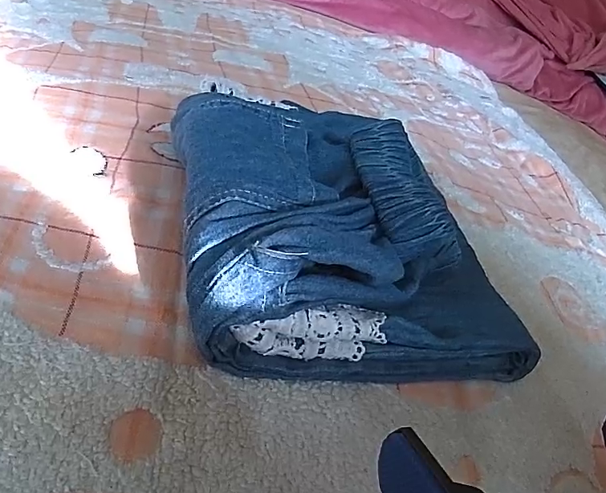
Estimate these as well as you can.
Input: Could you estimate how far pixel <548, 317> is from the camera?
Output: I'd estimate 309 millimetres.
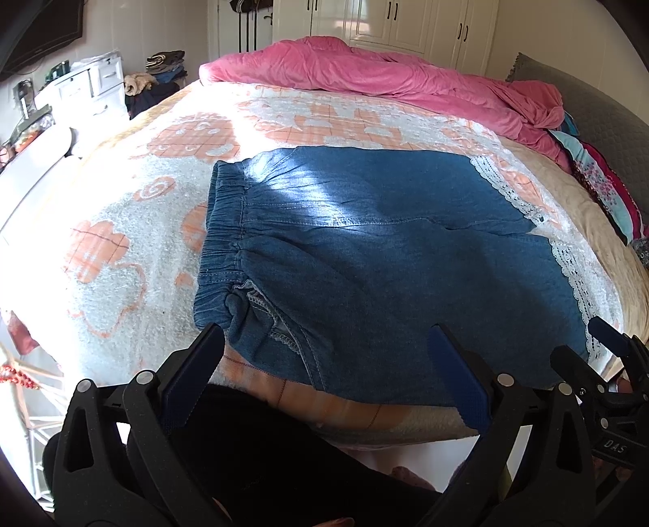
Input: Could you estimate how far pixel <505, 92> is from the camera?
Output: I'd estimate 719 millimetres.
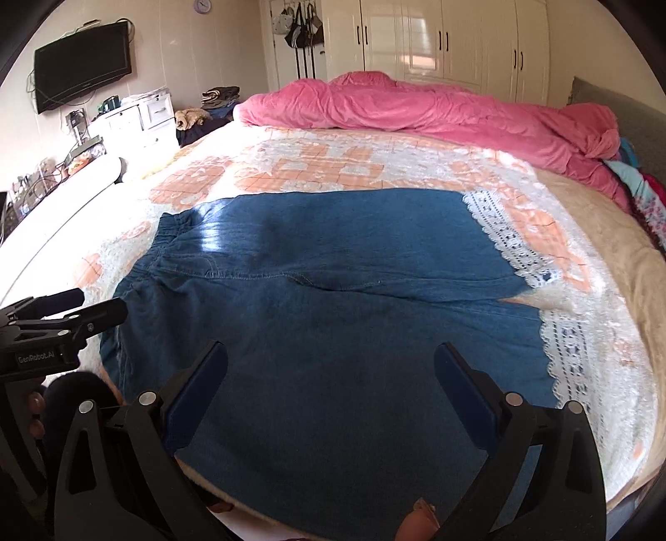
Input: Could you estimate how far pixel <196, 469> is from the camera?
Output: I'd estimate 119 millimetres.
